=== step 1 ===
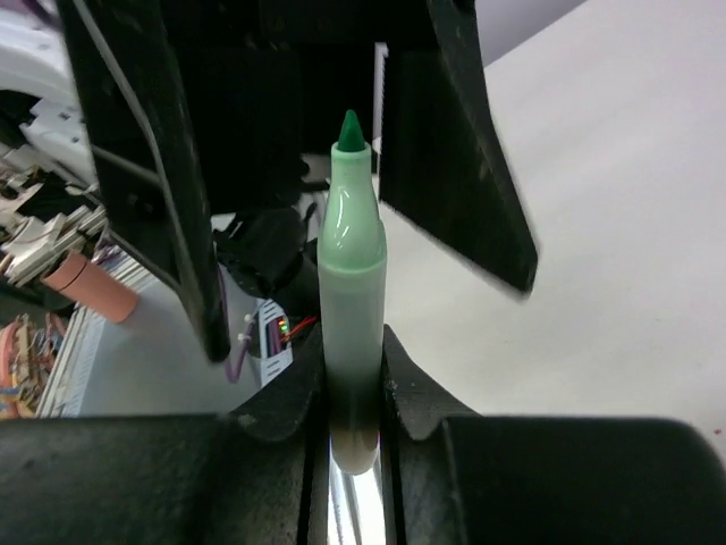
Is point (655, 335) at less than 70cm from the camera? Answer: yes
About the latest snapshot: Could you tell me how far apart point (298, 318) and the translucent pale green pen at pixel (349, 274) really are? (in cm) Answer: 42.8cm
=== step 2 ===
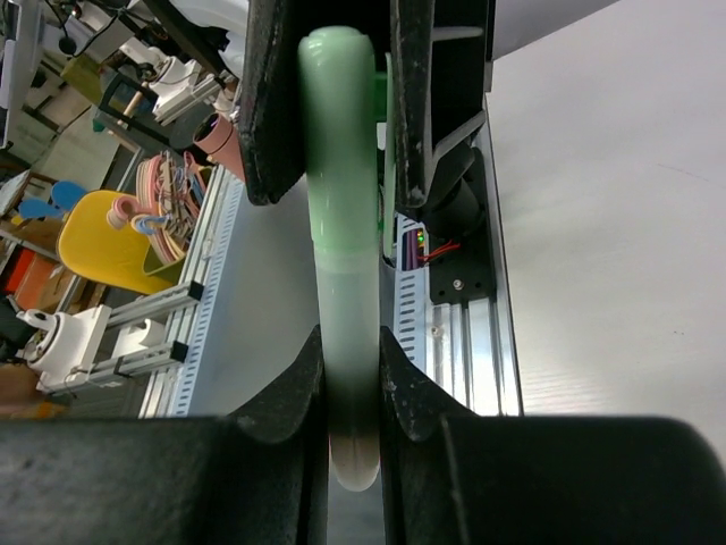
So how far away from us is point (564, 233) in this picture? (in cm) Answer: 43.0cm
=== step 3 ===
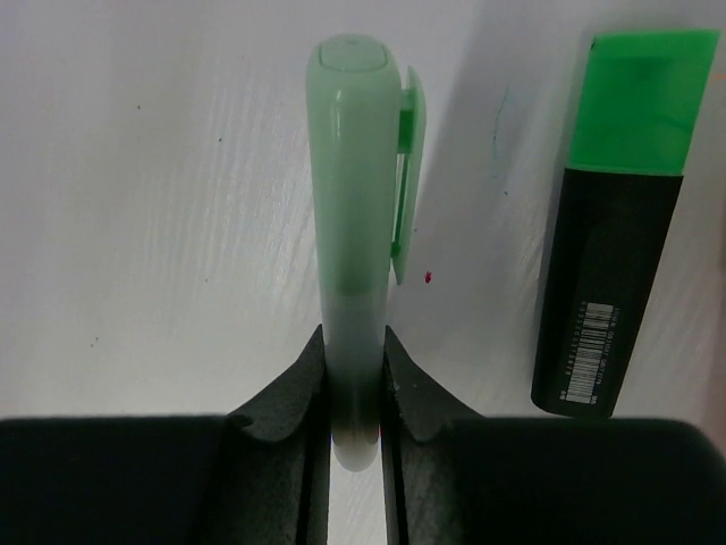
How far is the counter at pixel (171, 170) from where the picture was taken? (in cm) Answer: 15.6cm
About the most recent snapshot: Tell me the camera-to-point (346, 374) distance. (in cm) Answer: 10.2cm
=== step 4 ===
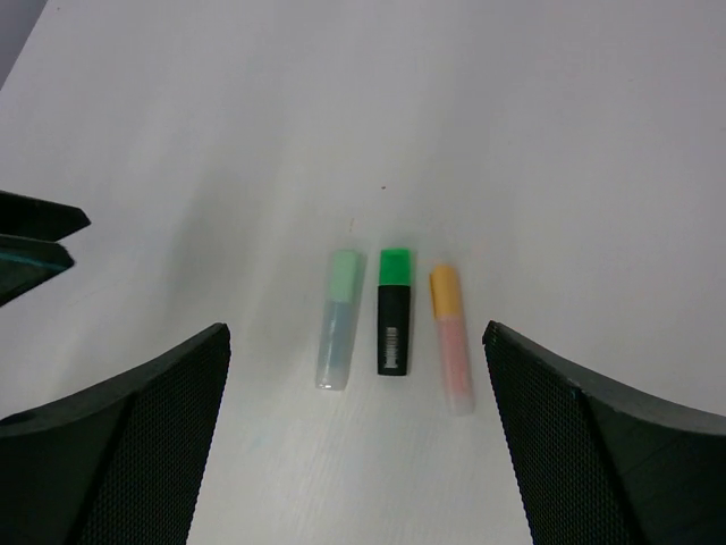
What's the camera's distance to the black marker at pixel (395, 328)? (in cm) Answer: 35.7cm
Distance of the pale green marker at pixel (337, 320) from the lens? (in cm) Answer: 38.4cm
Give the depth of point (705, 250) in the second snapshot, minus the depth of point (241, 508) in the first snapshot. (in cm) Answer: 31.1cm
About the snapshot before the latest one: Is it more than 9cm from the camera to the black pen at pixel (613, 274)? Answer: yes
